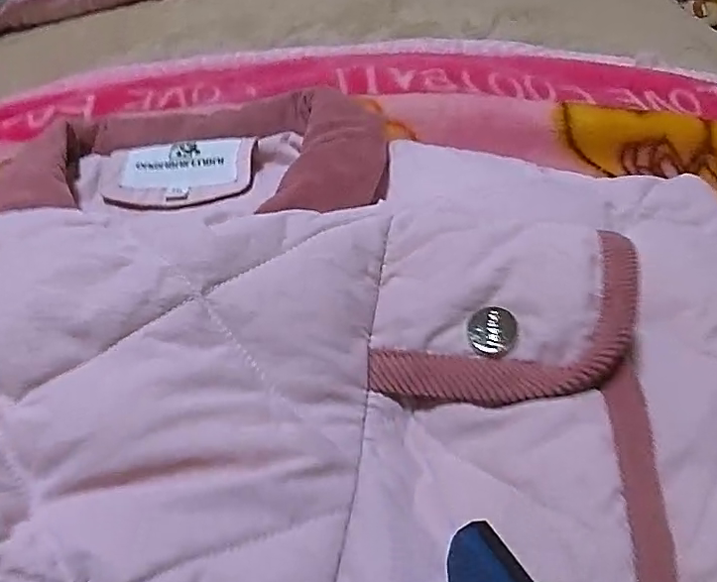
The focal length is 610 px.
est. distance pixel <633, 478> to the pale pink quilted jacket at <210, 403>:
103 millimeters
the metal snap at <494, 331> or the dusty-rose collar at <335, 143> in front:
the metal snap
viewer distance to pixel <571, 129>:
397 millimeters
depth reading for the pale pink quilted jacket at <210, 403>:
144 millimeters
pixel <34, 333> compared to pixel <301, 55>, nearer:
pixel <34, 333>
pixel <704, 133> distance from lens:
390 millimeters
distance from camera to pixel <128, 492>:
127 millimeters
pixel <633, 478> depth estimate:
123 millimeters
